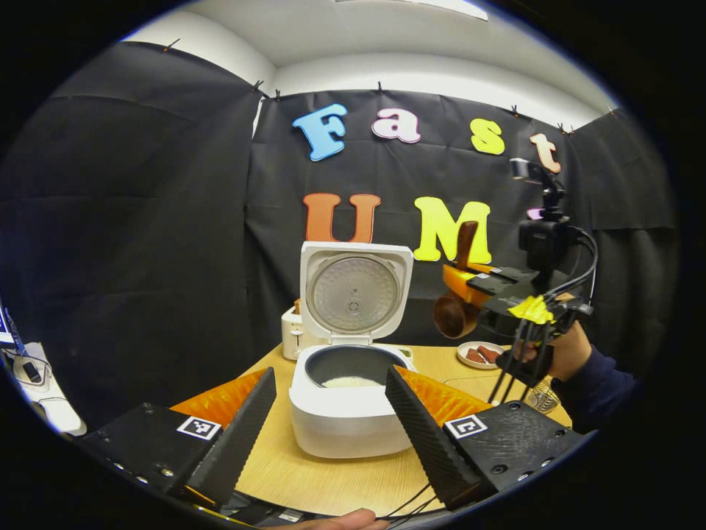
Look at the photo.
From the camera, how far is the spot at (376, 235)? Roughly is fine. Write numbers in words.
ninety-four centimetres

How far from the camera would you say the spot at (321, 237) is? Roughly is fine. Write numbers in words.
ninety-four centimetres

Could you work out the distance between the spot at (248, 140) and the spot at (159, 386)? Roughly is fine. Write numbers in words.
one hundred twenty-two centimetres

